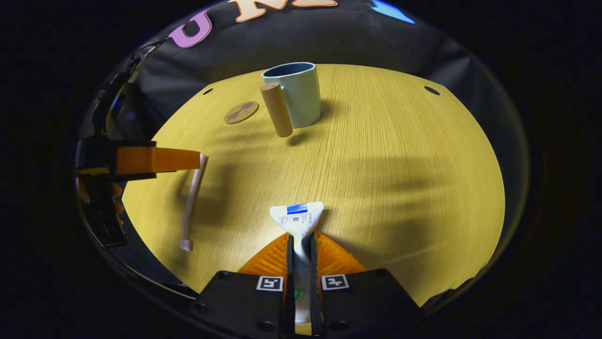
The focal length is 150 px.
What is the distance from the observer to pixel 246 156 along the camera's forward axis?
0.219m

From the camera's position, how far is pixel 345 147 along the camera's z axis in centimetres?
19.4

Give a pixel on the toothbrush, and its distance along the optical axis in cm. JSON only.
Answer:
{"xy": [192, 200], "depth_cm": 19.1}

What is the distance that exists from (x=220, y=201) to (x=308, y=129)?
0.579 ft

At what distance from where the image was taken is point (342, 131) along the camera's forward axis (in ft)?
0.688

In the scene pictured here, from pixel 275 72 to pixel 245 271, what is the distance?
27.9cm

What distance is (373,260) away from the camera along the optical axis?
117mm

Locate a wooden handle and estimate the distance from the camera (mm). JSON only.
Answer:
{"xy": [276, 109], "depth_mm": 156}

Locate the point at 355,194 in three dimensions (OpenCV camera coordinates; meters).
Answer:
(0.060, 0.026, 0.159)

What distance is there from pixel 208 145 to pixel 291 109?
18.6cm

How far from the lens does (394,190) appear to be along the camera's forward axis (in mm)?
150

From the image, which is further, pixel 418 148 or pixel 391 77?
pixel 391 77

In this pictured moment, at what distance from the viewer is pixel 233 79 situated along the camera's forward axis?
19.39 inches

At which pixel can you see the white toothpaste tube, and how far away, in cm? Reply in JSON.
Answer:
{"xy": [298, 219], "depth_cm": 13.2}

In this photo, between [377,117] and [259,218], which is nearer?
[259,218]

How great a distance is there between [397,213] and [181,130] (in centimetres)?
54.6

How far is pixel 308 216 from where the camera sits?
13.4cm

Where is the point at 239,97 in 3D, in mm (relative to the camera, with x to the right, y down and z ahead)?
(-172, -238, 343)

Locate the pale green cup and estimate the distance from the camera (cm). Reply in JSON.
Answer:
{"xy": [295, 94], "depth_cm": 17.5}

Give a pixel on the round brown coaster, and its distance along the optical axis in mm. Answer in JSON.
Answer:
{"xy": [241, 112], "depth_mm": 286}

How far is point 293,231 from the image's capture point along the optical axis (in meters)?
0.123

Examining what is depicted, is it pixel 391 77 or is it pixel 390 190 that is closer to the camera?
pixel 390 190
